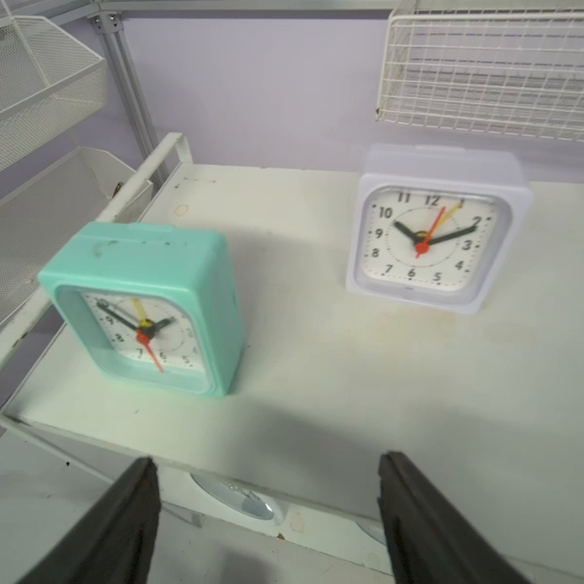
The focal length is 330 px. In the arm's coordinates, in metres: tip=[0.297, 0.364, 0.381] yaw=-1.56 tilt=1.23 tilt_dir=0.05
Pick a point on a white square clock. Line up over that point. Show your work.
White square clock: pixel (437, 229)
Spot straight below the gripper: (278, 499)
Offset right in the image ≈ 0.072 m
Offset up in the image ≈ 0.081 m
Image right, in the arm's axes = (cos(yaw), sin(yaw)) = (cos(-1.56), sin(-1.56)) = (0.011, -1.000)
Image up, in the arm's axes = (-sin(yaw), cos(yaw)) = (1.000, 0.011)
Move = offset right × image right + offset up × image up = 0.072 × (0.011, -1.000) + 0.081 × (1.000, 0.011) = (0.082, -0.071) m
Goal = tip + move = (0.297, 0.364) + (0.082, -0.071) = (0.379, 0.293) m
Length of the move = √(0.082² + (-0.071)²) = 0.108 m
Lined up before moving (within 0.02 m)? 0.108 ≥ 0.02, so no
